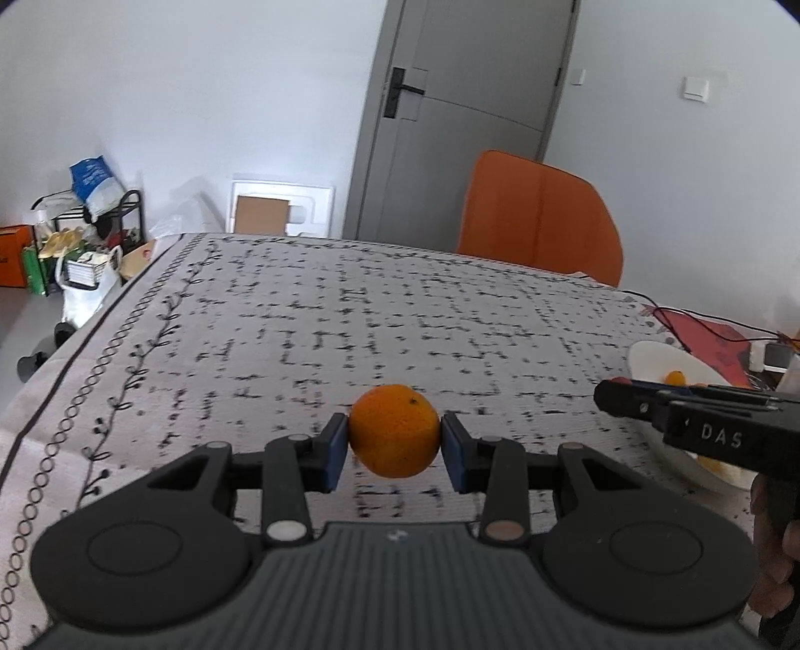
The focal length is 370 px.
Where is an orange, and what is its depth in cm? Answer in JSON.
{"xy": [395, 434], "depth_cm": 13.4}
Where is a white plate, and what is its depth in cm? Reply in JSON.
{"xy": [651, 359], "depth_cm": 32.2}
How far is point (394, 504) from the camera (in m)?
0.183
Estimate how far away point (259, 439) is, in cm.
19.6
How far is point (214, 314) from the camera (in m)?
0.288
